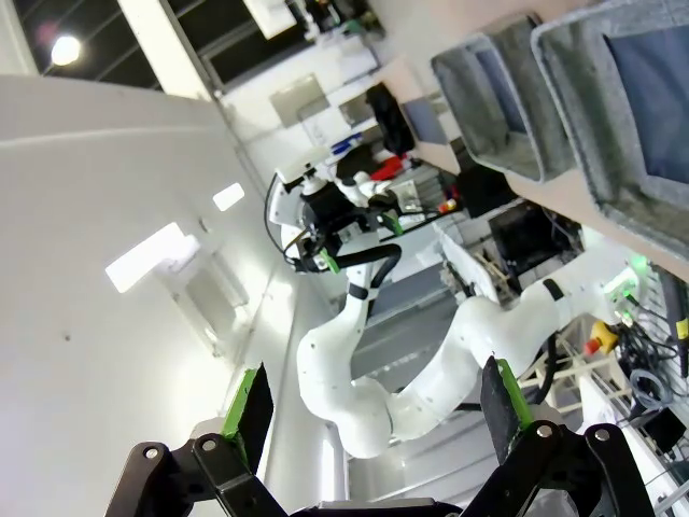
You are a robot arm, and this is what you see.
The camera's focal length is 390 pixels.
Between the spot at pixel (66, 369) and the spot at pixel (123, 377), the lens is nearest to the spot at pixel (66, 369).
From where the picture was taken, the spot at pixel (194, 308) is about 2.66 m away.
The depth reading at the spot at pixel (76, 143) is 2.08 m.
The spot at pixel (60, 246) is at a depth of 1.69 m.
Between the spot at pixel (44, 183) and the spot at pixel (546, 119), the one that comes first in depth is the spot at pixel (546, 119).
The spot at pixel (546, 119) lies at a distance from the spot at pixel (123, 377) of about 2.06 m.
